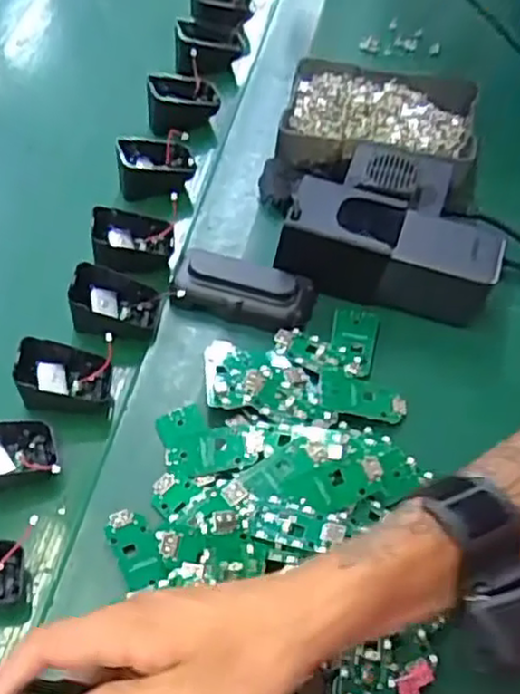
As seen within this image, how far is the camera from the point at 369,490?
1.450 ft

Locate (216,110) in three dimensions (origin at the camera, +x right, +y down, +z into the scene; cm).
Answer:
(-5.0, -22.0, 73.6)

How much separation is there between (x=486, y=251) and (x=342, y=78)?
24.6 centimetres

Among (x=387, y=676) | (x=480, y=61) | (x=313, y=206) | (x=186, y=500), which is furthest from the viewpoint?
(x=480, y=61)

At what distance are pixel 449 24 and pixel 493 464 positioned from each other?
0.603 metres

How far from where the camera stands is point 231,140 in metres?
0.705

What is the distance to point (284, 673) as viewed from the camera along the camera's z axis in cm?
26.0

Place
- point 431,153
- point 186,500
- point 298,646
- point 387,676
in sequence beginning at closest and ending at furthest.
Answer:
point 298,646 → point 387,676 → point 186,500 → point 431,153

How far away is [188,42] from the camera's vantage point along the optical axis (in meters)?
0.753

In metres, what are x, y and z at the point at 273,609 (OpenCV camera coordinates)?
(0.006, 0.110, 0.273)

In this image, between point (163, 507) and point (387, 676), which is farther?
point (163, 507)

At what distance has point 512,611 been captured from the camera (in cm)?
29.7

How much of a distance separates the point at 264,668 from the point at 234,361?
0.906ft

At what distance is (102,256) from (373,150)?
237 millimetres

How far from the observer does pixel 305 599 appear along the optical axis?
278 millimetres

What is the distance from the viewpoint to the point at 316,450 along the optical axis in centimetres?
44.8

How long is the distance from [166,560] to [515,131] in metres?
0.627

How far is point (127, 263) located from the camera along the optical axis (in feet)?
1.878

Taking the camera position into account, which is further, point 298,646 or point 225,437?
point 225,437

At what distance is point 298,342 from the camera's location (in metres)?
0.536

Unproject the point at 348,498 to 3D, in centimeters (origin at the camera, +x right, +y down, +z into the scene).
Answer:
(5.4, 10.0, 44.0)

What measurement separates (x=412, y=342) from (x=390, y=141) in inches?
8.14

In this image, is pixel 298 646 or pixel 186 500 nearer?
pixel 298 646
